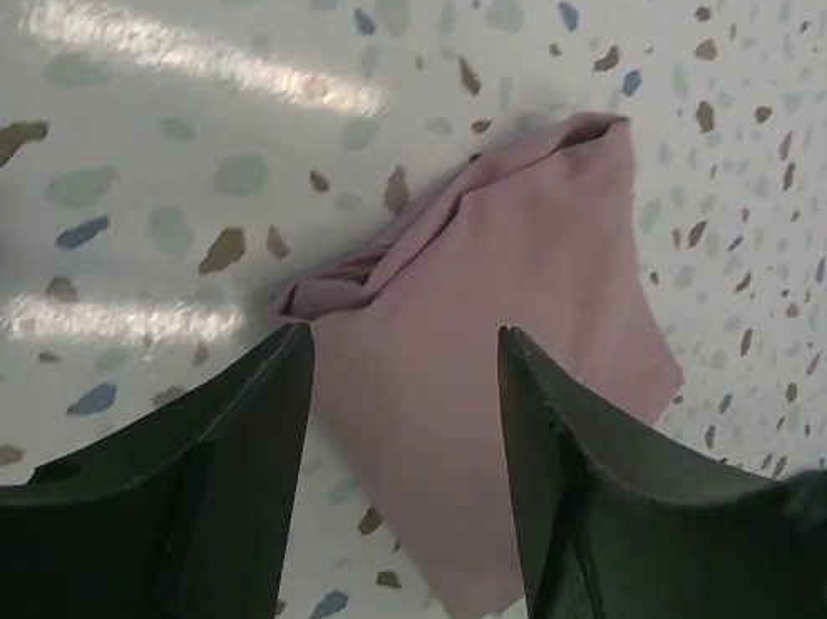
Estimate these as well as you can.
How far the fingers are from the pink cloth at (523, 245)?
0.15 m

